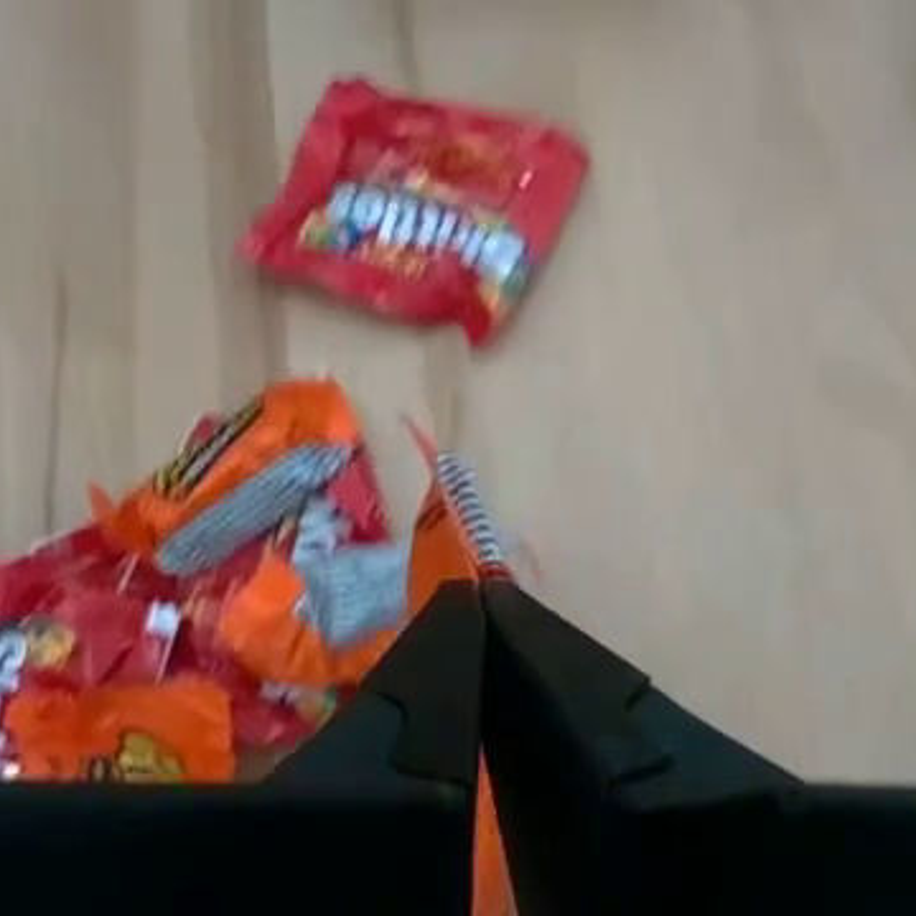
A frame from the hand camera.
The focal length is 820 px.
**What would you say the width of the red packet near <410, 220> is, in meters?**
That'd be about 0.081m.

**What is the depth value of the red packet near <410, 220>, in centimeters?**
23.0cm.

